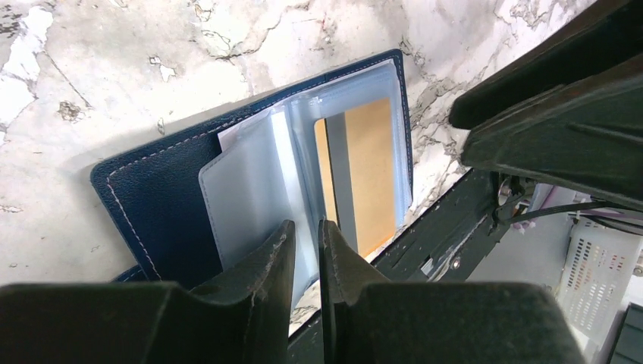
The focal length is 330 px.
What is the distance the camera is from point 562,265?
29.06 inches

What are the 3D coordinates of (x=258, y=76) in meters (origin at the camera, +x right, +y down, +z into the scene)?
(-0.027, -0.044, 0.133)

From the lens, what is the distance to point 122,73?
0.101 metres

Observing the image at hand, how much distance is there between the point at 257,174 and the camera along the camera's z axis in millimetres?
138

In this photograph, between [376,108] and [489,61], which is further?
[489,61]

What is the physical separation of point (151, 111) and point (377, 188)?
4.66 inches

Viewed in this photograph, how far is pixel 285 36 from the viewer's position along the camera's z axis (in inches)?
5.37

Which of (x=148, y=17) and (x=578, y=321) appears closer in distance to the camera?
(x=148, y=17)

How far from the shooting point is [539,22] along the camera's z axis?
31.5cm

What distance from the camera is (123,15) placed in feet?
0.321

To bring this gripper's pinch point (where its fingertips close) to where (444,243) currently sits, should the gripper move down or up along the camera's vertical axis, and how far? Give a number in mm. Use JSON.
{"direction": "down", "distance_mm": 32}

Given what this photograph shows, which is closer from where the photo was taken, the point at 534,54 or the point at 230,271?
the point at 230,271

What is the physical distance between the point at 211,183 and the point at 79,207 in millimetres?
42

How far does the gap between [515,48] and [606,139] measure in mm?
222

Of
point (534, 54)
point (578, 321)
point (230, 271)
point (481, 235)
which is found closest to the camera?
point (230, 271)

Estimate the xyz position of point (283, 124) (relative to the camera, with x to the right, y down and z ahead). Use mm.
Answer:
(-18, -26, 141)

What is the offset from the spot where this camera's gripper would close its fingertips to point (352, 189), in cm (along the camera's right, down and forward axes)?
(2.1, -1.7, 2.1)

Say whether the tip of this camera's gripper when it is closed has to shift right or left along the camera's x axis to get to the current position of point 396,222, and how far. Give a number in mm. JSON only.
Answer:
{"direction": "right", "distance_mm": 52}

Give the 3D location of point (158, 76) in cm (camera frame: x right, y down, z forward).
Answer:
(-5.5, -3.6, 10.8)

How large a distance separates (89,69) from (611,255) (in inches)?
33.91

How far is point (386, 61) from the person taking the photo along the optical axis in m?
0.177

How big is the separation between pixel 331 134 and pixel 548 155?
0.087m

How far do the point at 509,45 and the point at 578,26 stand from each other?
180 mm

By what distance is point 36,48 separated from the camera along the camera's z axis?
0.087 m

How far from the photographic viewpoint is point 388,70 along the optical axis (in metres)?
0.174

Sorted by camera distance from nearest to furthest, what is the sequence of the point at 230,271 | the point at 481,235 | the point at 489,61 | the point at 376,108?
the point at 230,271 → the point at 376,108 → the point at 489,61 → the point at 481,235

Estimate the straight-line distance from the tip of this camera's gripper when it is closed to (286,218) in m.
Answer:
0.012
